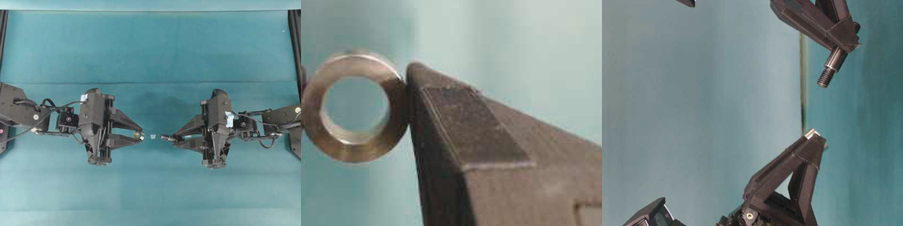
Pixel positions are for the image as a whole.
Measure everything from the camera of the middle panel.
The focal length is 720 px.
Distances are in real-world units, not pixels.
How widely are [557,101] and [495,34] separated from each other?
0.035 meters

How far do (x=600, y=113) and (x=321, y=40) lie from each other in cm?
10.3

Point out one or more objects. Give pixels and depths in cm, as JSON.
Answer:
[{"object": "washer", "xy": [355, 145], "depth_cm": 16.0}]

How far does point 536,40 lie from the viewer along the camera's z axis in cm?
27.5

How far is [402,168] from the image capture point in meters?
0.234

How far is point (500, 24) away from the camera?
276 millimetres

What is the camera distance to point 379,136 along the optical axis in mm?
160

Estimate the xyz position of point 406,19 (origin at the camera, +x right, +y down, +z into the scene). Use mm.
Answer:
(-17, -35, 265)

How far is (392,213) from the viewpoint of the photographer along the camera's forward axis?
227mm

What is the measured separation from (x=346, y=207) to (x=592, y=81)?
0.104 meters

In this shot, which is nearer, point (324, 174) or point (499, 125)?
point (499, 125)

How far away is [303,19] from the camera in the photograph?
260 mm

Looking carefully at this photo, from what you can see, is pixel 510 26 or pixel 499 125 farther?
pixel 510 26

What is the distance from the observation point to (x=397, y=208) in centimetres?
22.8

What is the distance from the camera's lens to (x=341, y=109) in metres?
0.242

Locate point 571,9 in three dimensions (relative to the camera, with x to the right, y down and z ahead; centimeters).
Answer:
(4.7, -4.1, 28.7)
